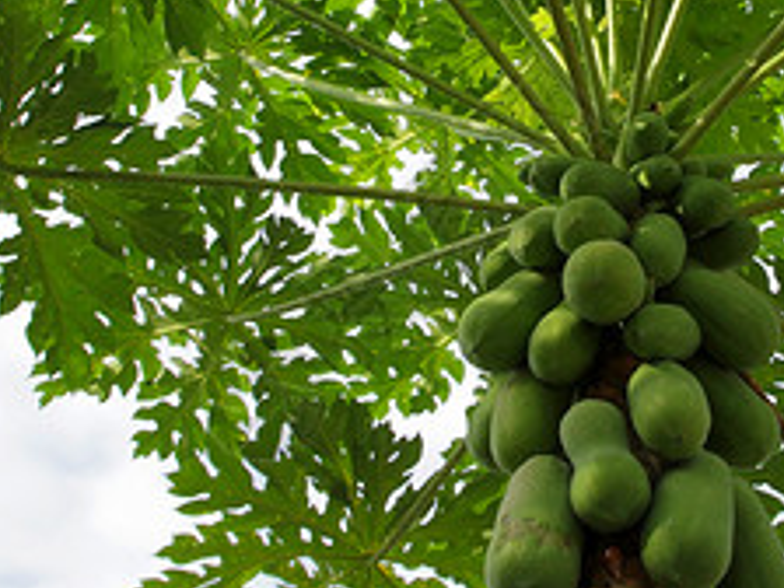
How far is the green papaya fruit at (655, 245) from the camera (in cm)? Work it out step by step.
Endpoints: (658, 212), (658, 287)
Real span ~ 13.4 cm
Span in the image = 287 - 212 = 75 px
Focal length ~ 1380 px
Distance from the camera = focal length * real span / span in the image = 1380 * 13.4 / 75 = 246.6 cm
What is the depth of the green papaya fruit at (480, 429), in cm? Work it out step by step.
Endpoints: (482, 389), (488, 468)
Real span ~ 14.7 cm
Span in the image = sqrt((488 - 482)**2 + (468 - 389)**2) = 79 px
Distance from the camera = focal length * real span / span in the image = 1380 * 14.7 / 79 = 256.8 cm
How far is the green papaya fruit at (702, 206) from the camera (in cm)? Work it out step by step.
Endpoints: (697, 175), (697, 238)
Real span ~ 12.0 cm
Span in the image = 238 - 175 = 63 px
Distance from the camera = focal length * real span / span in the image = 1380 * 12.0 / 63 = 262.9 cm
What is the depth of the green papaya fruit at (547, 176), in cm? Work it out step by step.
Endpoints: (522, 166), (572, 166)
Real span ~ 10.5 cm
Span in the image = 572 - 522 = 50 px
Distance from the camera = focal length * real span / span in the image = 1380 * 10.5 / 50 = 289.8 cm
